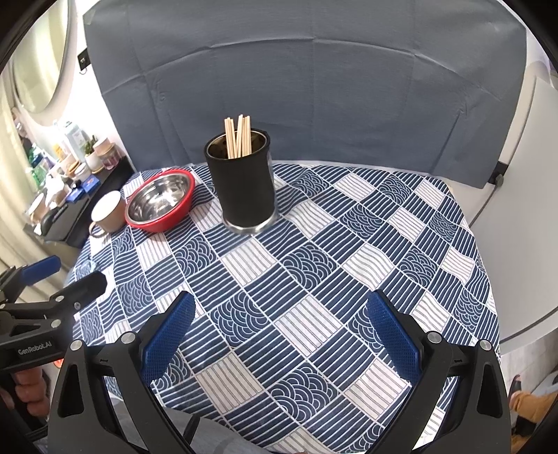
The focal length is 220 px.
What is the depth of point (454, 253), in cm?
34.0
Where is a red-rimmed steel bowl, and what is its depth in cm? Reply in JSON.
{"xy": [161, 202], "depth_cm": 45.4}
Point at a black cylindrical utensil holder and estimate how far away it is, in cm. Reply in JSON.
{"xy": [243, 182], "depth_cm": 32.0}
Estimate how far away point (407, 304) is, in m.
0.293
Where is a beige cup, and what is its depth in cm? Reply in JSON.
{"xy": [107, 215], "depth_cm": 38.1}
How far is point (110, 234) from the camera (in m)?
0.432
